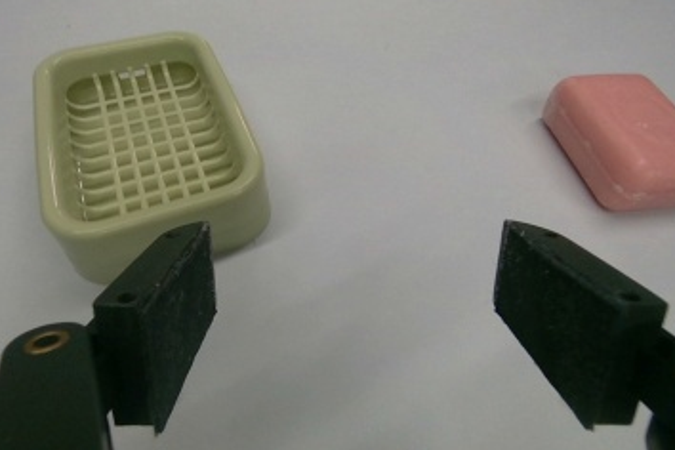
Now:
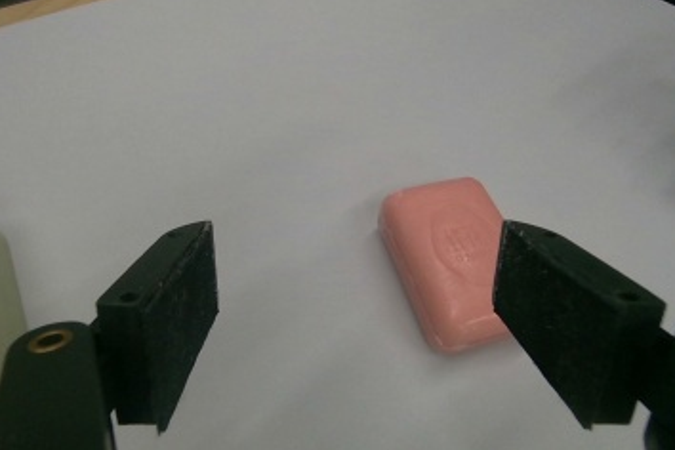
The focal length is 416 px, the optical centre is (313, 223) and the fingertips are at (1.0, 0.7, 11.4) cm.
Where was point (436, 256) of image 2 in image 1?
[617, 123]
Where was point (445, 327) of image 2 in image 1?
[628, 174]
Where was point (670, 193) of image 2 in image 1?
out of view
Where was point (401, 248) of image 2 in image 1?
[576, 121]
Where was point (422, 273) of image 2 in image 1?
[603, 136]
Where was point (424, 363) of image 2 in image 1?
[596, 219]
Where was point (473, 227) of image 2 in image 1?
[649, 108]
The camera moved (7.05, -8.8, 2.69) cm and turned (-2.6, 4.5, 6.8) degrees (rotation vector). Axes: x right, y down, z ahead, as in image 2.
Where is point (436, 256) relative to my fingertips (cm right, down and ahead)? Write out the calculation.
Match in image 1: (617, 123)
Lens distortion: small
With the camera's turn undone = (617, 123) rotated by (2.6, -4.5, -6.8) degrees = (559, 76)
Shift in y = 76 - 256 = -180 px
Pixels from centre = 76 - 223 = -147 px
Depth = (focal length * move down - pixels from centre * move ahead) / shift = (416 * (-8.8) - (-147) * 2.69) / (-180) = (-3660.8 - (-395.43)) / (-180) = -3265.37 / (-180) = 18.1 cm
Right of the camera = (x - centre x) * depth / focal length = (436 - 313) * 18.1 / 416 = 5.4 cm
Down from the camera = (y - centre y) * depth / focal length = (256 - 223) * 18.1 / 416 = 1.4 cm
Offset = (right, down, depth) - fingertips = (5.4, 1.4, 18.1) - (1.0, 0.7, 11.4) = (4.4, 0.7, 6.7) cm
Between the fingers? no
